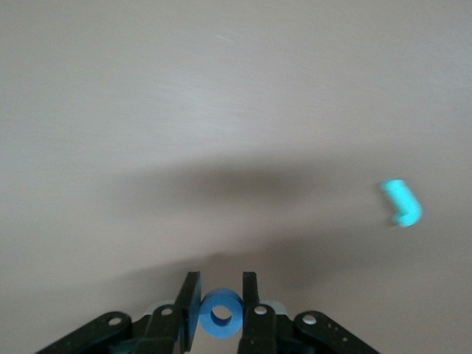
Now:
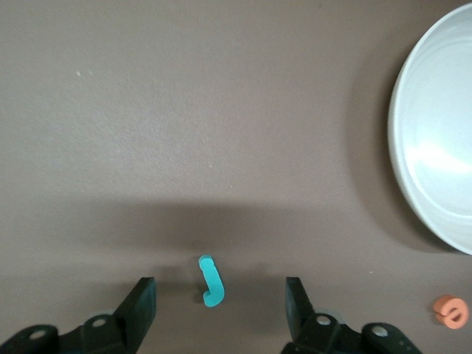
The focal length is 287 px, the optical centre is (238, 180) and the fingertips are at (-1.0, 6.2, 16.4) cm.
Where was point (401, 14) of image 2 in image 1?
out of view
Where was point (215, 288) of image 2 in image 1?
[410, 207]
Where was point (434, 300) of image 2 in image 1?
out of view
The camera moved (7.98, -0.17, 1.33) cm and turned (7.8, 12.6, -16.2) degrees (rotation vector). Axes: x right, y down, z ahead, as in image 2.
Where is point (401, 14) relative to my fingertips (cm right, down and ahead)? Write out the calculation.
In image 1: out of view, so can't triangulate
Depth by eye ≈ 23.5 cm
Right of the camera ≈ 13.5 cm
Down from the camera ≈ -13.8 cm
Offset = (right, down, depth) − fingertips = (13.5, -13.8, 23.5) − (-1.0, 6.2, 16.4) = (14.5, -20.0, 7.1) cm
Between the fingers? no
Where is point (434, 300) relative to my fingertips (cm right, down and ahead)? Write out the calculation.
In image 1: out of view, so can't triangulate
Depth by eye ≈ 24.7 cm
Right of the camera ≈ 17.1 cm
Down from the camera ≈ 10.5 cm
Offset = (right, down, depth) − fingertips = (17.1, 10.5, 24.7) − (-1.0, 6.2, 16.4) = (18.1, 4.3, 8.3) cm
Between the fingers? no
